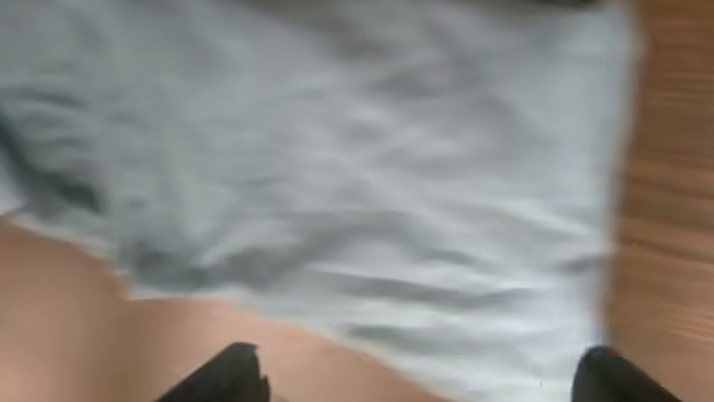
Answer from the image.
**Question:** Along the approach direction, how far must the gripper still advance to reach the cloth @ <316, 133>? In m, please. Digits only.
**Answer:** 0.121

**Question:** Which way is the cloth @ <316, 133>, left or right of the gripper jaws?
**Answer:** left

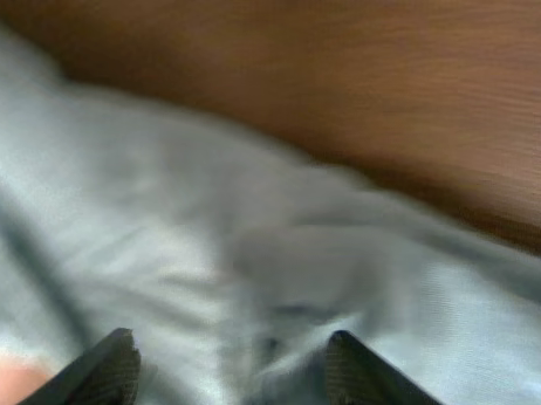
**Question:** Along the approach direction, how far must the gripper still advance to reach the cloth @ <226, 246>? In m, please. Digits only.
**Answer:** 0.054

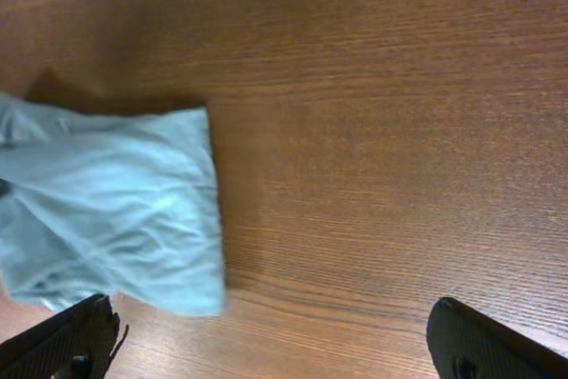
**Question:** Along the approach direction, how far must the gripper still advance to reach the cloth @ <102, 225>? In m, please. Digits only.
**Answer:** 0.165

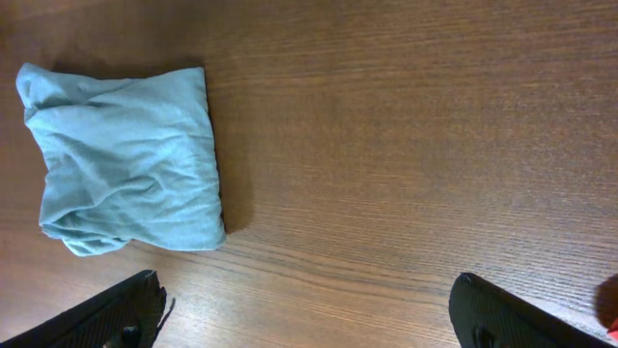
**Question:** Along the approach direction, how far must the gripper still advance to reach the cloth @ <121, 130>? In m, please. Digits only.
**Answer:** 0.205

